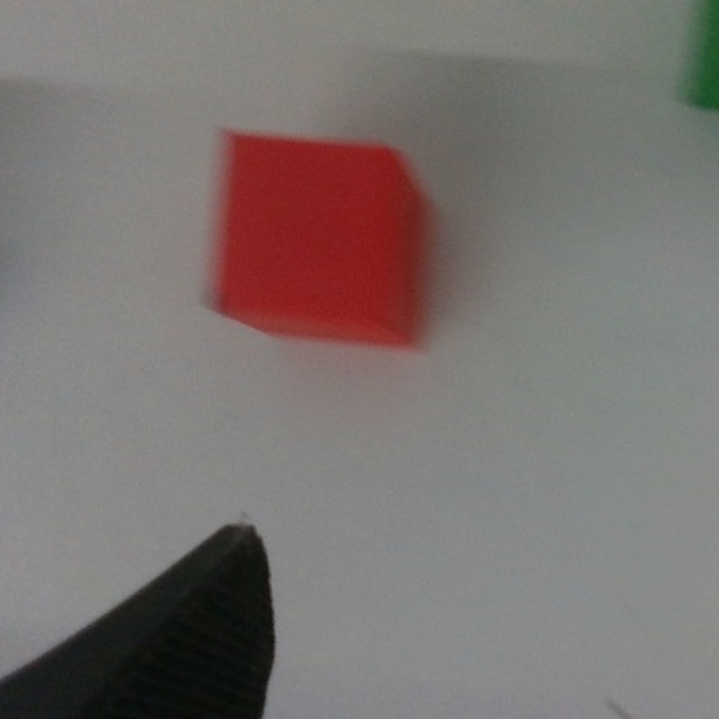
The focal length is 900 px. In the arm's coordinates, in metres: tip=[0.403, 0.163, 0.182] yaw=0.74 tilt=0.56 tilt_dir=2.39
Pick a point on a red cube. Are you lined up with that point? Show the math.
Red cube: at (318, 236)
Where the gripper would land: (540, 577)
Gap right in the image ≈ -0.059 m
Gap up in the image ≈ 0.090 m
Image right, in the arm's axes = (cos(yaw), sin(yaw)) = (cos(0.74), sin(0.74)) = (0.738, 0.674)
Image up, in the arm's axes = (-sin(yaw), cos(yaw)) = (-0.674, 0.738)
Move = gap right × image right + gap up × image up = -0.059 × (0.738, 0.674) + 0.090 × (-0.674, 0.738) = (-0.104, 0.027) m
Target = tip + move = (0.403, 0.163) + (-0.104, 0.027) = (0.299, 0.190) m
Distance to move = √((-0.104)² + 0.027²) = 0.107 m
Lined up (within 0.02 m)? 0.107 ≥ 0.02, so no
